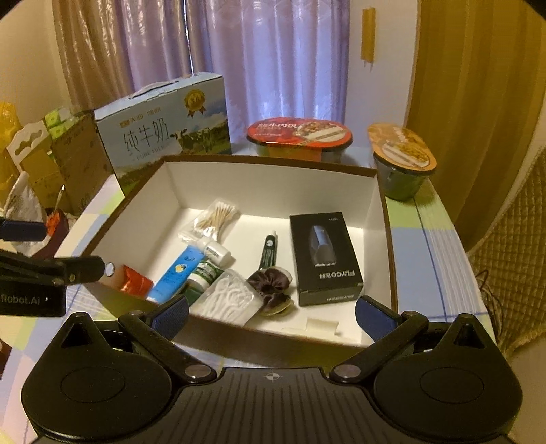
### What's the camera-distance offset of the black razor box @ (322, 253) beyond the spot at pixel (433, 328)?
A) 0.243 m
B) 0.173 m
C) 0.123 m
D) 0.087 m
A) 0.243 m

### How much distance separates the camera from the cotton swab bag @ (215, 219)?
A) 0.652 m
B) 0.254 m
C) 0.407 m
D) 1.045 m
C) 0.407 m

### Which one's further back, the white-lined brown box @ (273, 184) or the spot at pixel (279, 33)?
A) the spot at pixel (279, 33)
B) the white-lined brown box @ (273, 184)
A) the spot at pixel (279, 33)

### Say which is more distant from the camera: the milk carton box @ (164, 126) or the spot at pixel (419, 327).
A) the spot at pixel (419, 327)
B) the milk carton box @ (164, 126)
B) the milk carton box @ (164, 126)

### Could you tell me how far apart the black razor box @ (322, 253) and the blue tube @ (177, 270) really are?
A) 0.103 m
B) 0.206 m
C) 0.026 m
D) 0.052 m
B) 0.206 m

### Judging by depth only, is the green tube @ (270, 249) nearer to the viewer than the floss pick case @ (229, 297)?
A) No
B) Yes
A) No

